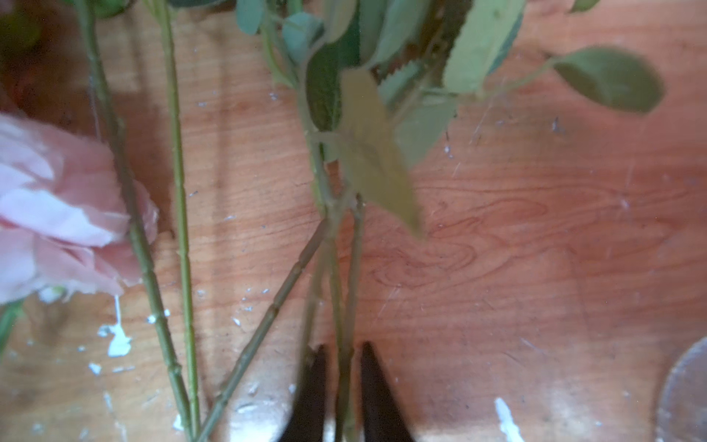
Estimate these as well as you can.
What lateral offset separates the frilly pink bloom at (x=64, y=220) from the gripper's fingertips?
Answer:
3.6 inches to the left
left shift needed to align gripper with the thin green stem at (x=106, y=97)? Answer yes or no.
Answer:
yes
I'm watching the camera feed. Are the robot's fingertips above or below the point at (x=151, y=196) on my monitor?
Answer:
below
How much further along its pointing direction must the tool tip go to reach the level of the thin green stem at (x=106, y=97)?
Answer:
3.2 inches
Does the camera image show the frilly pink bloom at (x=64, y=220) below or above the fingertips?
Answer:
above
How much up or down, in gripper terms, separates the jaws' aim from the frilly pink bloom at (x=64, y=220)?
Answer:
1.9 inches up
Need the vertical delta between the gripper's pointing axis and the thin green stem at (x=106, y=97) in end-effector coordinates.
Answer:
3.2 inches up
